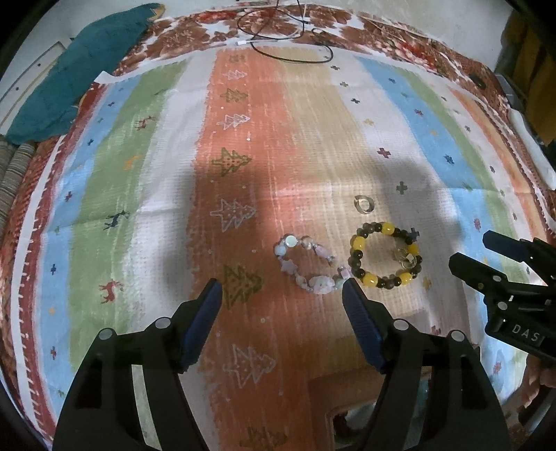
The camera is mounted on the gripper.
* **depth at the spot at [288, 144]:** 23.7 cm.
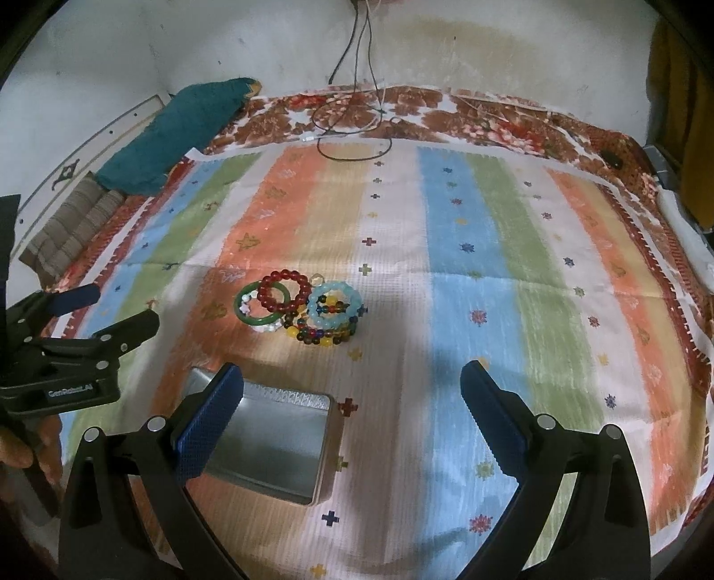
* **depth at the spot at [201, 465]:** 6.7 cm.
